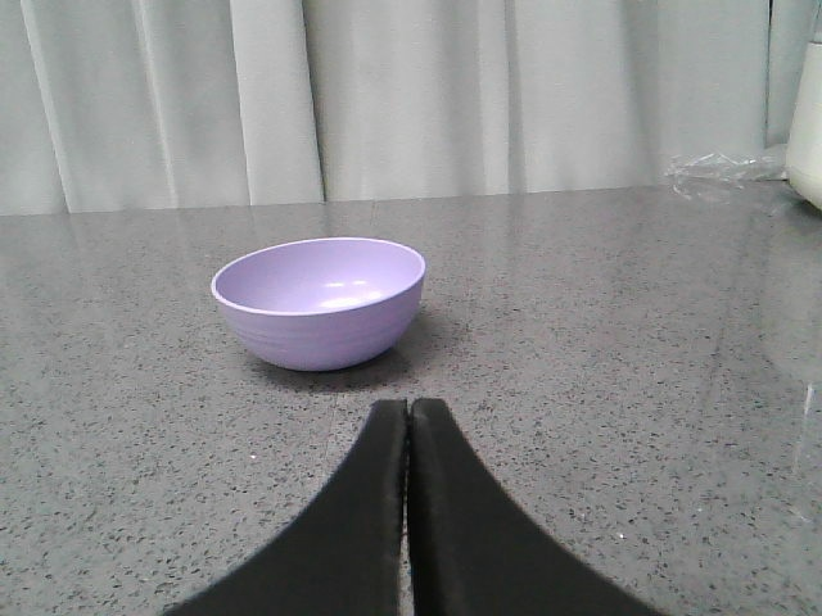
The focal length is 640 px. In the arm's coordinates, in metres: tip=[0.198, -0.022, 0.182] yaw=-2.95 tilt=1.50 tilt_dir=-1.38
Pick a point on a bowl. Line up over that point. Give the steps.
Bowl: at (303, 321)
Spot straight below the gripper: below the picture
Offset right in the picture ~ -0.061 m
Offset up in the picture ~ 0.207 m
Picture right, in the arm's axes = (cos(yaw), sin(yaw)) = (cos(-2.95), sin(-2.95)) = (-0.982, -0.190)
Picture up, in the arm's axes = (-sin(yaw), cos(yaw)) = (0.190, -0.982)
Move = offset right * picture right + offset up * picture up = -0.061 * (-0.982, -0.190) + 0.207 * (0.190, -0.982) = (0.099, -0.192) m
New position = tip + move = (0.198, -0.022) + (0.099, -0.192) = (0.297, -0.214) m
Distance to move = sqrt(0.099**2 + (-0.192)**2) = 0.216 m
Lined up before the move (within 0.02 m)? 0.216 >= 0.02, so no
